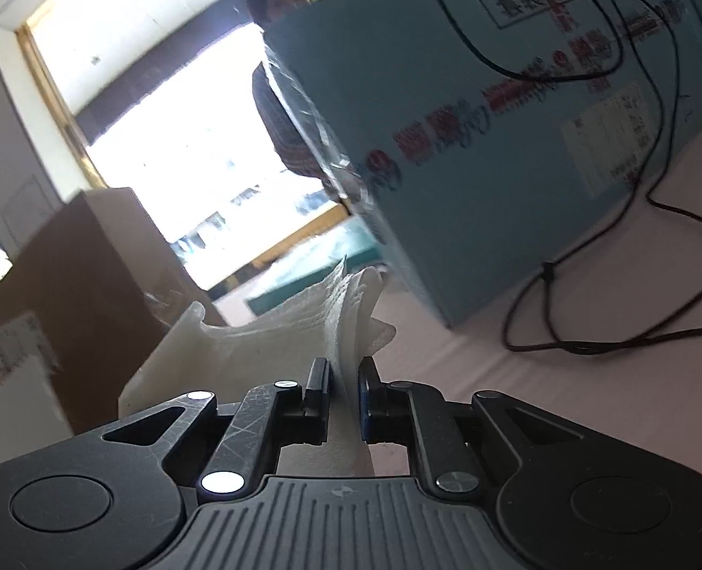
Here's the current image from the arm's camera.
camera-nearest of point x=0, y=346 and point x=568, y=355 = point x=568, y=355
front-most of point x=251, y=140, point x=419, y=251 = point x=419, y=251
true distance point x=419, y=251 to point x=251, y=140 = 3.00 metres
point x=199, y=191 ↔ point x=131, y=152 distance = 0.69 metres
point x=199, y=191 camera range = 3.02 metres
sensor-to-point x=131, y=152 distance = 2.81 metres
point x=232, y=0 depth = 2.57 metres
